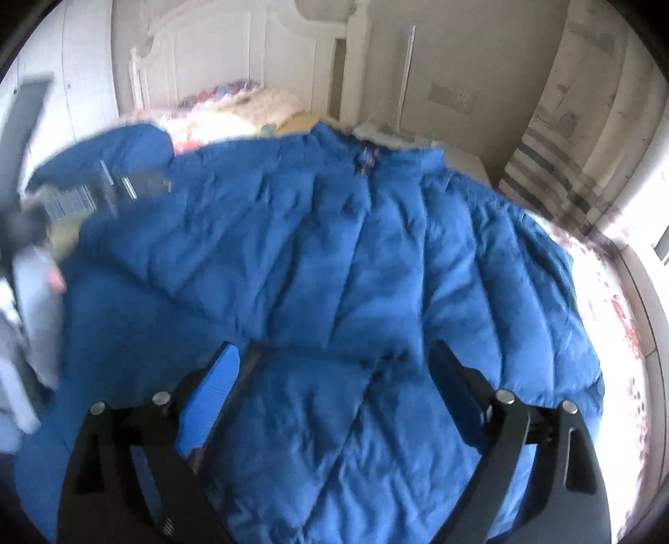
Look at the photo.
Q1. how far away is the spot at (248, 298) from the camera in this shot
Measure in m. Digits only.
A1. 0.142

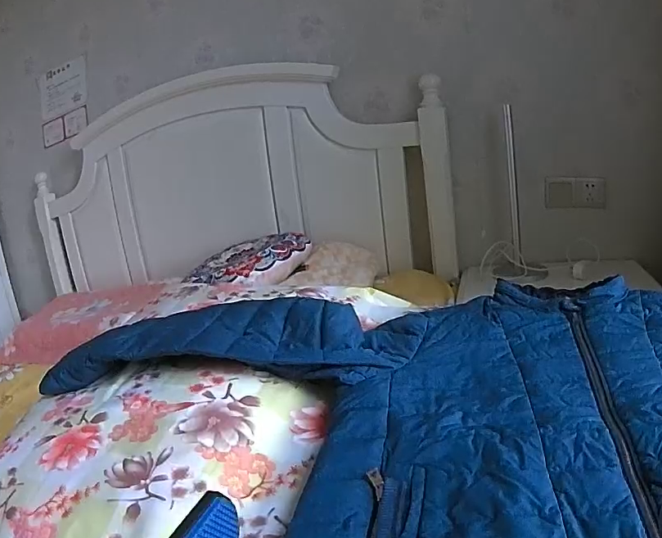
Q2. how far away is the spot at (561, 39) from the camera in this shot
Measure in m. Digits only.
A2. 1.206

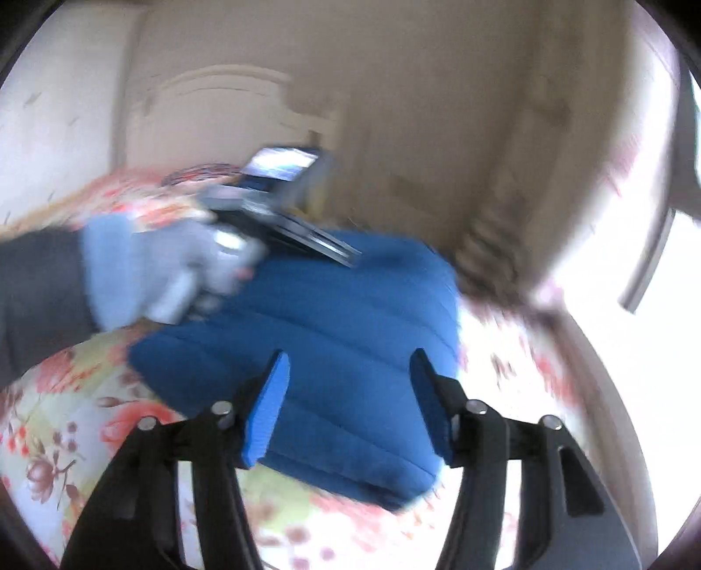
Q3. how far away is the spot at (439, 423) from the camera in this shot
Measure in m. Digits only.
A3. 0.083

